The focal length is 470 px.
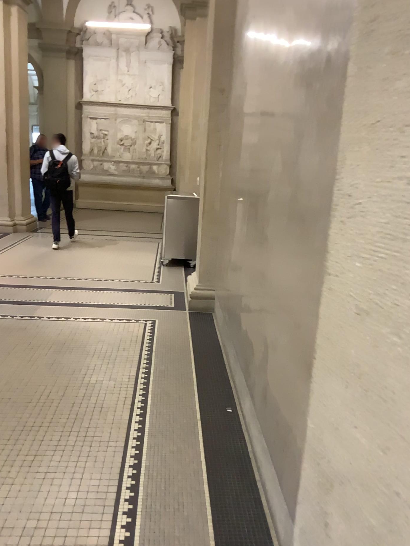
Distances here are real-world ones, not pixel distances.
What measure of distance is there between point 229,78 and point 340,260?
3.71 m

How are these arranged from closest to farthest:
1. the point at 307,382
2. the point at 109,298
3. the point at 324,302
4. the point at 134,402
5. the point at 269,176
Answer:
the point at 324,302 → the point at 307,382 → the point at 269,176 → the point at 134,402 → the point at 109,298

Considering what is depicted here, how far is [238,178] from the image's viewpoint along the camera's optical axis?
3405mm

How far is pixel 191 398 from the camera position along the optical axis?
3.06 metres

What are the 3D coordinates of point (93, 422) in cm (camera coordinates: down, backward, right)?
(85, -269, -63)

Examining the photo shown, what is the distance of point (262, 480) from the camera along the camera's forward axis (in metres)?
2.24

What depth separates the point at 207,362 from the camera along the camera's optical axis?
3617 mm

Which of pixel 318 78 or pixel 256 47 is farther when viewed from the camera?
pixel 256 47

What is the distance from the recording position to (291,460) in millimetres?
1739

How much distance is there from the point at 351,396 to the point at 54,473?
1892mm

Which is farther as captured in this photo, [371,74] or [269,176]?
[269,176]

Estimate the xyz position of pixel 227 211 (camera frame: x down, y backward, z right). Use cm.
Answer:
(-54, -418, 20)

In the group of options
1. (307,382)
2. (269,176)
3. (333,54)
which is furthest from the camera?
(269,176)

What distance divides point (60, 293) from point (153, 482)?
286cm

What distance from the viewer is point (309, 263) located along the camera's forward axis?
1647mm

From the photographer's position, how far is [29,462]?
2319 mm

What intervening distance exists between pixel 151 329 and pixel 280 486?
2.47 metres

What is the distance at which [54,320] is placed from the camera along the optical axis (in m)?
4.28

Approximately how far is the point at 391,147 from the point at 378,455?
1.49 feet

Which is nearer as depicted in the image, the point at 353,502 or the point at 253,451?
the point at 353,502

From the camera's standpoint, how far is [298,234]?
1822 millimetres

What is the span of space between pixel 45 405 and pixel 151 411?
0.64 metres

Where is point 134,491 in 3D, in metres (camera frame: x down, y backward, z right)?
(1.00, -2.17, -0.32)
